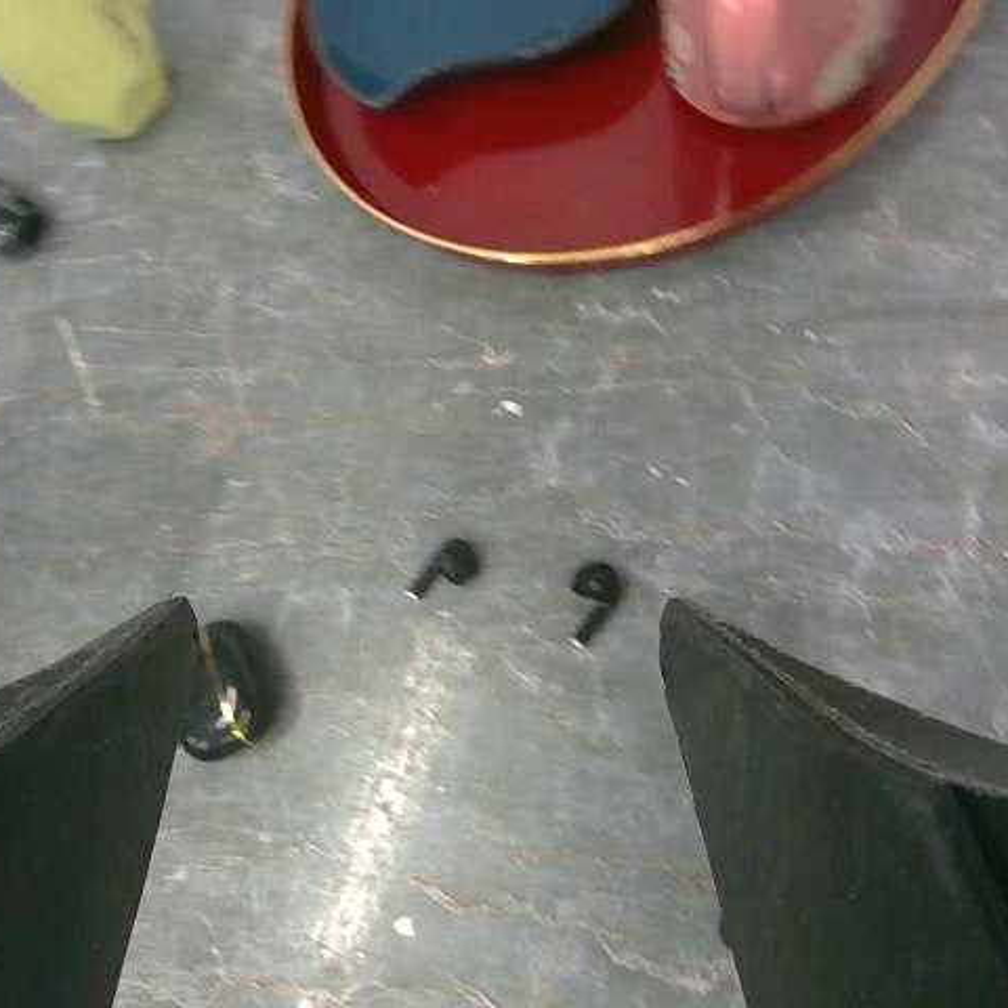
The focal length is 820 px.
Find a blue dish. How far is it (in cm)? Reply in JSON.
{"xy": [379, 47], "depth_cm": 37.5}
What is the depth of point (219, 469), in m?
0.38
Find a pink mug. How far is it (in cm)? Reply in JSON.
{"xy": [761, 64], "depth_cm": 23.8}
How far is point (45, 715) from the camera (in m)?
0.09
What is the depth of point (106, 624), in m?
0.37
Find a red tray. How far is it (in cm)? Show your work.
Location: (570, 158)
Endpoints: (303, 133), (883, 133)
Apparent span = 883 − 303 = 580 px
Real span ≈ 24.1 cm
Distance = focal length × real span ÷ apparent span = 820 × 24.1 ÷ 580 = 34.1 cm
